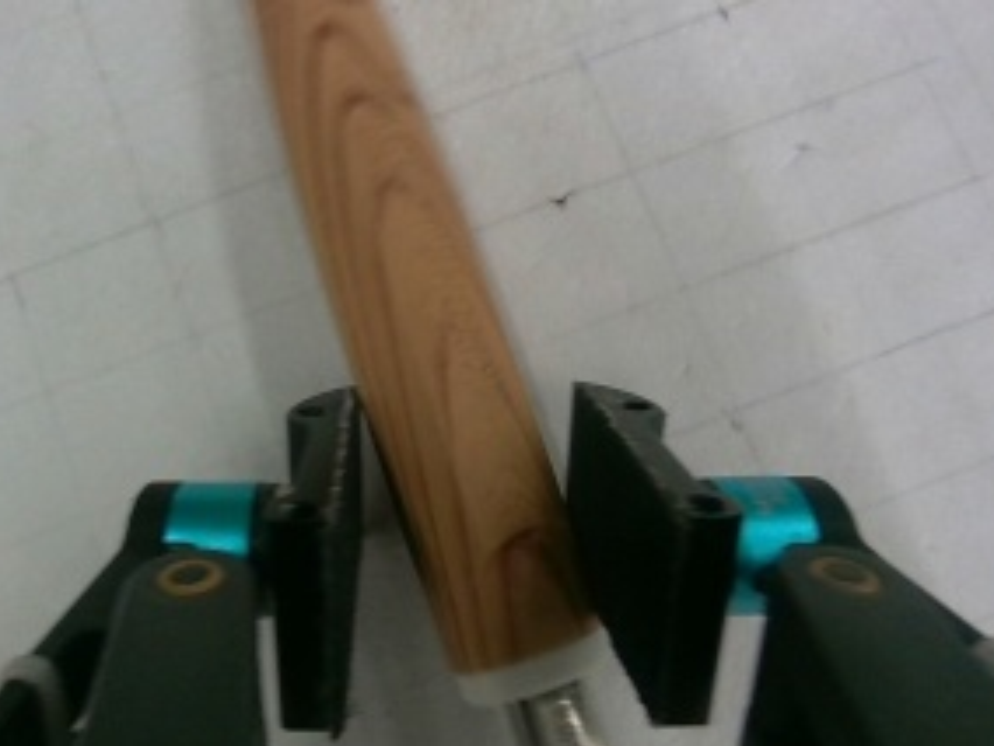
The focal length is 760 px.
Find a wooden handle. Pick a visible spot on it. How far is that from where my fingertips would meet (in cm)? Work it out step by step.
Where the fingertips would meet: at (447, 464), depth ≈ 11.2 cm
Wooden handle: at (442, 390), depth ≈ 9.0 cm
Ahead = object depth - fingertip depth = 9.0 - 11.2 = -2.2 cm
Right of the fingertips ≈ -0.2 cm
Down from the fingertips ≈ -1.0 cm
Straight-line distance = sqrt(ahead^2 + right^2 + down^2) = sqrt((-2.2)^2 + (-0.2)^2 + (-1.0)^2) = 2.4 cm
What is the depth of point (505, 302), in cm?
11.2
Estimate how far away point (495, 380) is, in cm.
9.1
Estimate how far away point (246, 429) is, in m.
0.112
